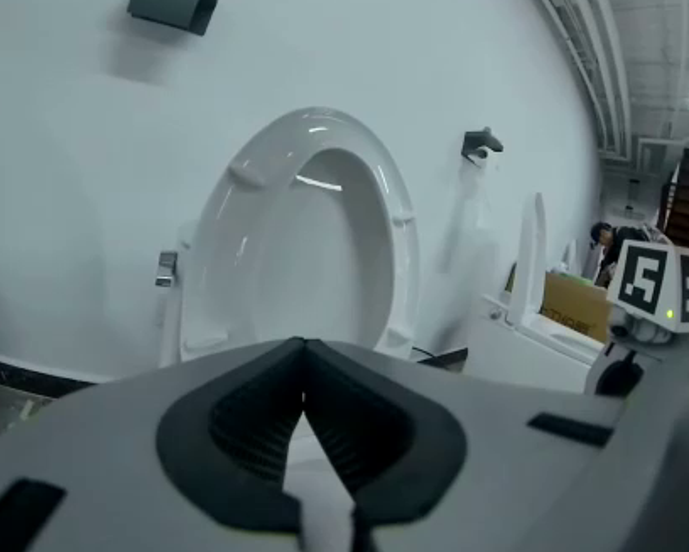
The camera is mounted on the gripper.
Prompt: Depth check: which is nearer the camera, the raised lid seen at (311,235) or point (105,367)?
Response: the raised lid seen at (311,235)

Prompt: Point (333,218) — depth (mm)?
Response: about 383mm

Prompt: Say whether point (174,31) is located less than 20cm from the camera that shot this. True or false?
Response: false

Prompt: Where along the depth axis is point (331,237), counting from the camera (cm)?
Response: about 38.7cm

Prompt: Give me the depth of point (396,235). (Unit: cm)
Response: about 40.0cm

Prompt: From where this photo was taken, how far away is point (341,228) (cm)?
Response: about 39.4cm

